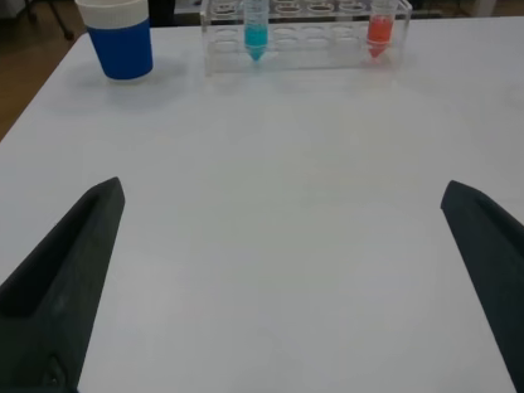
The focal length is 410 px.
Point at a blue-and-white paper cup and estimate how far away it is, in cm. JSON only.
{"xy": [113, 6], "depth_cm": 41.0}
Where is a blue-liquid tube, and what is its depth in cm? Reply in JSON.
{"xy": [260, 3], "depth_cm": 45.0}
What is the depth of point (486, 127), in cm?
40.2
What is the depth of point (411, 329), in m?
0.25
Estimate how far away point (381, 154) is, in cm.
37.4
